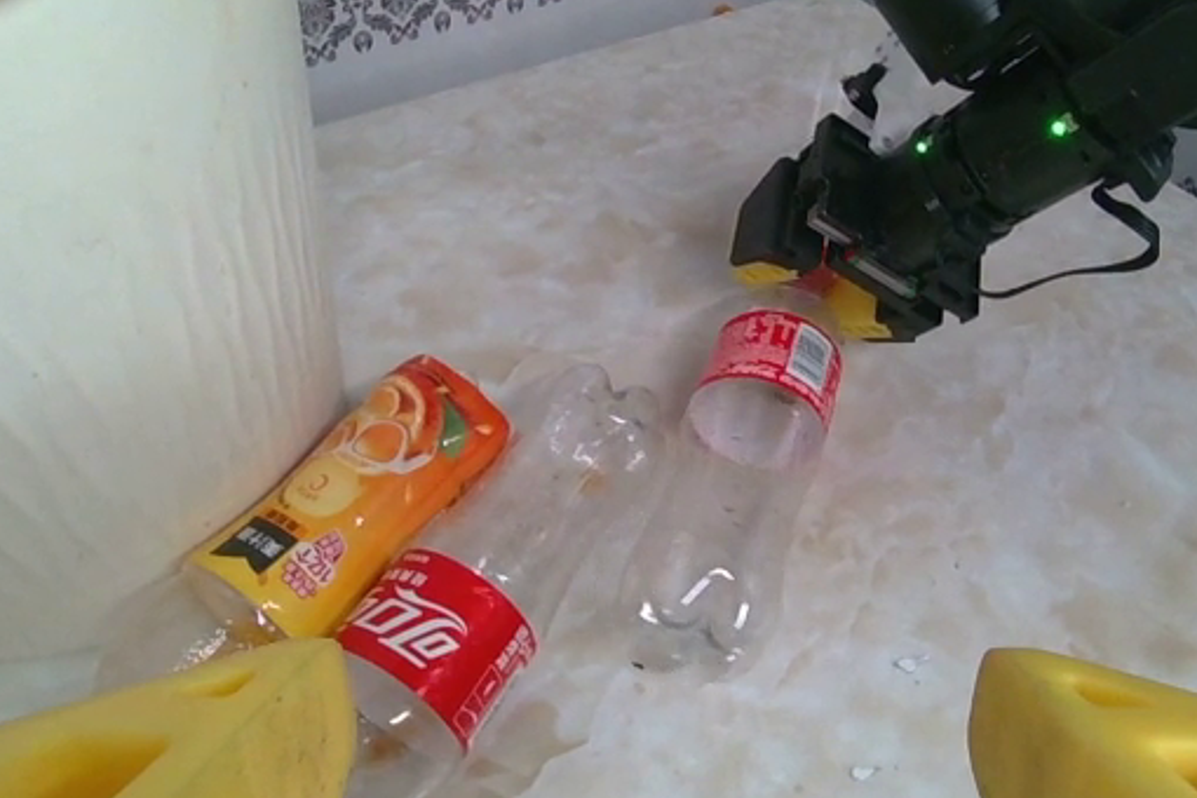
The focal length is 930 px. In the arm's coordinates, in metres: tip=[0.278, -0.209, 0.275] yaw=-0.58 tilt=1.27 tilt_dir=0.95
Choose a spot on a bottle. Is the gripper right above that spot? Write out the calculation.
Bottle: at (700, 592)
Going straight down, the gripper lands: below the picture
Error right in the picture ≈ 0.043 m
Error up in the picture ≈ 0.167 m
Picture right, in the arm's axes = (cos(yaw), sin(yaw)) = (cos(-0.58), sin(-0.58)) = (0.836, -0.548)
Picture up, in the arm's axes = (-sin(yaw), cos(yaw)) = (0.548, 0.836)
Move = error right × picture right + error up × picture up = 0.043 × (0.836, -0.548) + 0.167 × (0.548, 0.836) = (0.127, 0.116) m
Goal = tip + move = (0.278, -0.209) + (0.127, 0.116) = (0.405, -0.093) m
Distance to move = √(0.127² + 0.116²) = 0.172 m
Lined up (within 0.02 m)? 0.172 ≥ 0.02, so no
